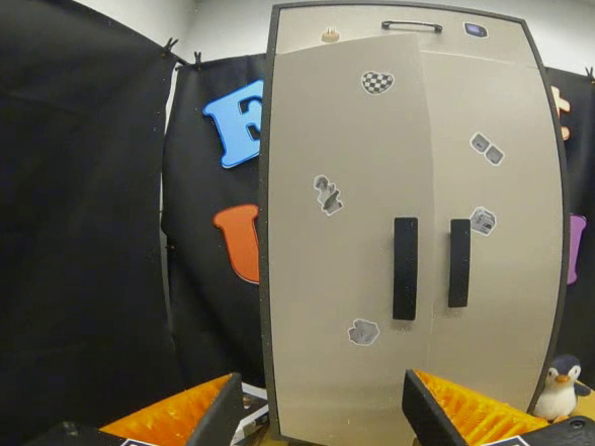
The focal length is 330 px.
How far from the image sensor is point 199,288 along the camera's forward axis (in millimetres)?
1058

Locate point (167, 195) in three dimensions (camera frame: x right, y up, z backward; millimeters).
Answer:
(-456, 110, -1065)

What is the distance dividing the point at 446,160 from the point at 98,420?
1160 mm

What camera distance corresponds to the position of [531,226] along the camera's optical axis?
0.386 metres

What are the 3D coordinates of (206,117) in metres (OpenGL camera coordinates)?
(-0.329, 0.427, -1.072)

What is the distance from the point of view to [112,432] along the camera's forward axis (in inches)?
2.87

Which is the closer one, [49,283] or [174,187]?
[49,283]

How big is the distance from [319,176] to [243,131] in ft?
2.343

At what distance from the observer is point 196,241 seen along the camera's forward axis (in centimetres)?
105.7

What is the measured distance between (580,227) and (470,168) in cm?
78.7

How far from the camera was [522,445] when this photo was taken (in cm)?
5.2

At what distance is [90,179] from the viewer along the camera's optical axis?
0.754 m

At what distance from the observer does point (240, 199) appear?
1053 mm

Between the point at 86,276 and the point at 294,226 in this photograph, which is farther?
the point at 86,276

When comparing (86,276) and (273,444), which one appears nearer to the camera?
(273,444)

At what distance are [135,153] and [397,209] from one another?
2.794 feet

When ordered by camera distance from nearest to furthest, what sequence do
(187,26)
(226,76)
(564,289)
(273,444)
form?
(564,289), (273,444), (226,76), (187,26)

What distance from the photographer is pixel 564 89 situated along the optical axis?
0.779m

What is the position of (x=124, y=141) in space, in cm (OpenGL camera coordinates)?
(-53.0, 28.5, -86.1)

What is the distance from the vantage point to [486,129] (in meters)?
0.397

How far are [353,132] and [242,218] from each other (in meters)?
0.691

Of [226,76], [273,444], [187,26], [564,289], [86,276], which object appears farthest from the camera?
[187,26]

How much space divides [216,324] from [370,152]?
2.977ft
